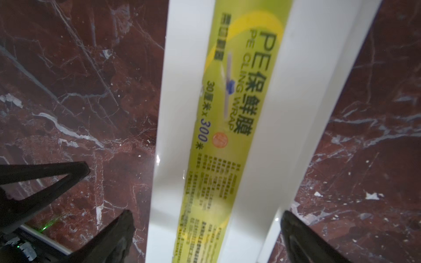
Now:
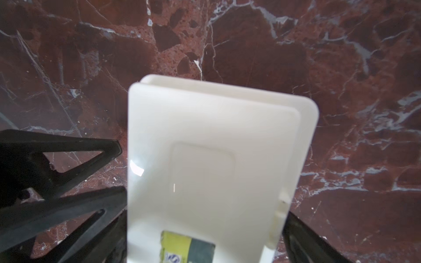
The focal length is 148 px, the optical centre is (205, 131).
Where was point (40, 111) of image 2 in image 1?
[75, 77]
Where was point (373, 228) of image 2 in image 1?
out of view
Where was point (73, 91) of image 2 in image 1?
[105, 51]
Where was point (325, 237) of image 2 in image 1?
[381, 194]
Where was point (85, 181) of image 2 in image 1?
[120, 145]
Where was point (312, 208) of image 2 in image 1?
[367, 161]
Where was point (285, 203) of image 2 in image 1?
moved
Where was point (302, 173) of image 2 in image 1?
[355, 120]
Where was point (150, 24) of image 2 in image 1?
out of view
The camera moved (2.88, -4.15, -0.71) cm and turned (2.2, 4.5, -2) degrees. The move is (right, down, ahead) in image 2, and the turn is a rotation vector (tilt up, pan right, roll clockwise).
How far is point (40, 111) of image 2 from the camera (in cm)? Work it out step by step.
Match in image 1: (75, 77)
Lens distortion: small
Without the rotation = (75, 77) rotated by (-2.2, -4.5, 2) degrees = (57, 75)
Parallax in y = 75 - 111 = -36 px
Pixels from centre = 75 - 131 = -56 px
Depth = (focal length * move down - pixels from centre * move ahead) / parallax = (148 * (-4.15) - (-56) * (-0.71)) / (-36) = (-614.2 - 39.76) / (-36) = -653.96 / (-36) = 18.2 cm
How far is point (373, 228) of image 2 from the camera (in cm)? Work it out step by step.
Match in image 1: out of view, so can't triangulate
Depth by eye ≈ 16.2 cm
